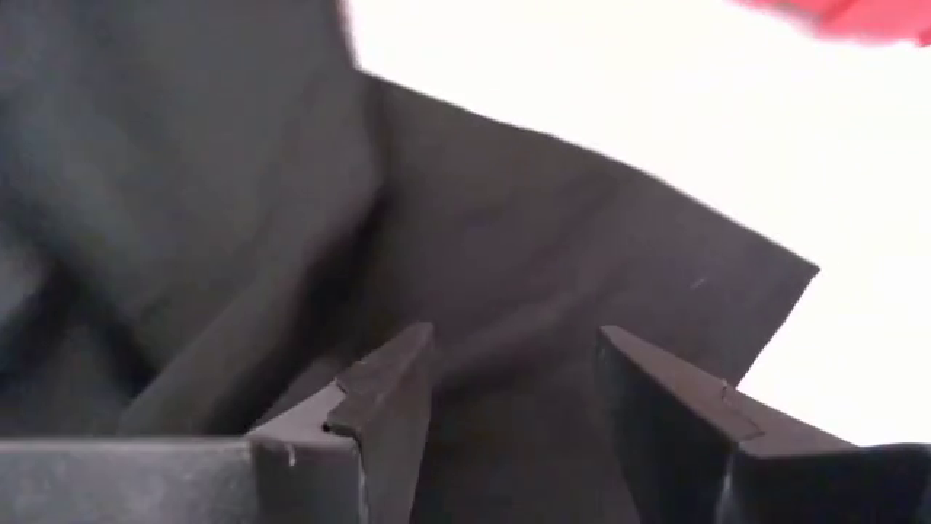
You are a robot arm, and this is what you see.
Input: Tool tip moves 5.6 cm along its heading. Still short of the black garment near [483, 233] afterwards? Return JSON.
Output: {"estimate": true}
